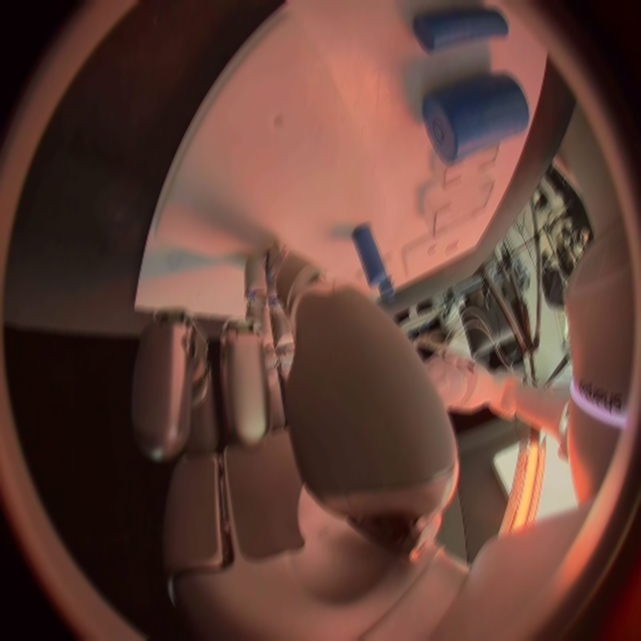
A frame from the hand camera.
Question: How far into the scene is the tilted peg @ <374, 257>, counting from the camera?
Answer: Estimated at 0.130 m.

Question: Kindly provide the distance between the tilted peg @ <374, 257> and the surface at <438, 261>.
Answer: Just about 0.239 m.

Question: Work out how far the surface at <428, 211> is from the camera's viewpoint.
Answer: Close to 0.144 m.

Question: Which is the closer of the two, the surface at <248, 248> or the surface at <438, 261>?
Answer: the surface at <248, 248>

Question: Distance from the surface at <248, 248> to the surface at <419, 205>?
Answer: Somewhere around 0.159 m.

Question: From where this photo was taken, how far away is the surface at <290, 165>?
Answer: Its depth is about 0.082 m.

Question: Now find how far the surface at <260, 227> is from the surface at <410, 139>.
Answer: roughly 0.110 m

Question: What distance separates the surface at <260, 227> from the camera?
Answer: Its depth is about 0.111 m.

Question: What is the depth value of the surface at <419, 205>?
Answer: The camera is 0.146 m from the surface at <419, 205>.

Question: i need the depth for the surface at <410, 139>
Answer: 0.084 m.

